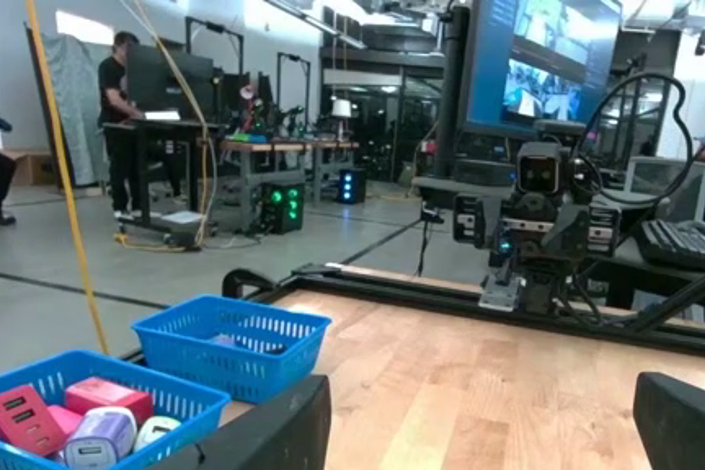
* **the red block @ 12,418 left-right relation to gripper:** left
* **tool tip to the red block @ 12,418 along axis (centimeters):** 17
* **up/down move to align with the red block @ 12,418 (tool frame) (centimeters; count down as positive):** 12
